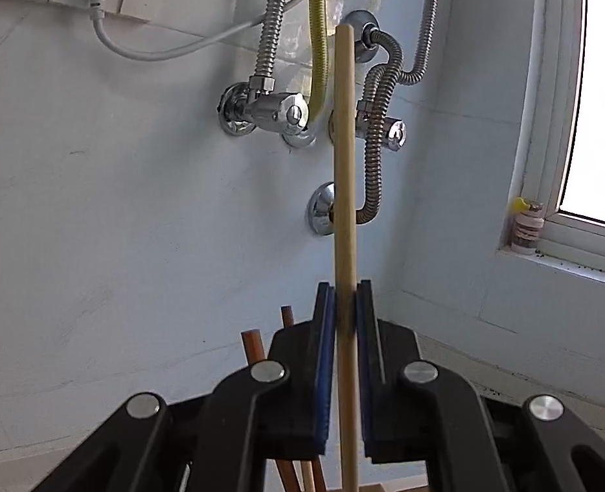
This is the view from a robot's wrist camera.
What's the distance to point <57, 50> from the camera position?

around 8.4 inches

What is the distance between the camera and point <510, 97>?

around 19.4 inches

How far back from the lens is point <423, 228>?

around 24.5 inches

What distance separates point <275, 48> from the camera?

around 12.2 inches

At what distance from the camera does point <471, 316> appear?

around 22.7 inches

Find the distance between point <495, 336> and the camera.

around 21.8 inches

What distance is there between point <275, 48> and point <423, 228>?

around 16.0 inches

